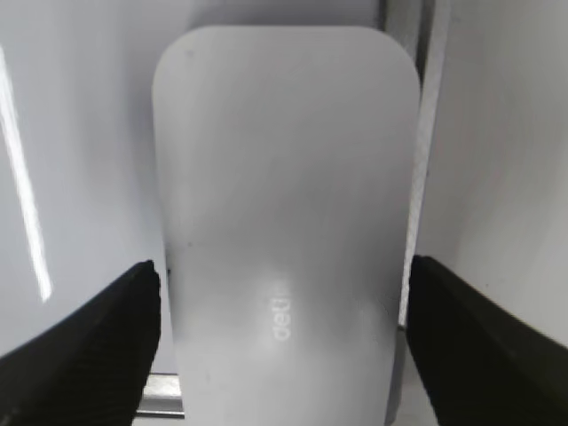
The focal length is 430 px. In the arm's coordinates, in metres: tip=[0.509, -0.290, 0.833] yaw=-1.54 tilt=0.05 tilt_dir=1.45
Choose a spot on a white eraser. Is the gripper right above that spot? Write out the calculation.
White eraser: at (285, 177)
Where the gripper would land: (281, 288)
Offset right in the image ≈ 0.001 m
Offset up in the image ≈ 0.033 m
Image right, in the arm's axes = (cos(yaw), sin(yaw)) = (cos(-1.54), sin(-1.54)) = (0.031, -1.000)
Image up, in the arm's axes = (-sin(yaw), cos(yaw)) = (1.000, 0.031)
Move = offset right × image right + offset up × image up = 0.001 × (0.031, -1.000) + 0.033 × (1.000, 0.031) = (0.033, 0.000) m
Target = tip + move = (0.509, -0.290) + (0.033, 0.000) = (0.542, -0.290) m
Distance to move = √(0.033² + 0.000²) = 0.033 m
Lined up (within 0.02 m)? 0.033 ≥ 0.02, so no
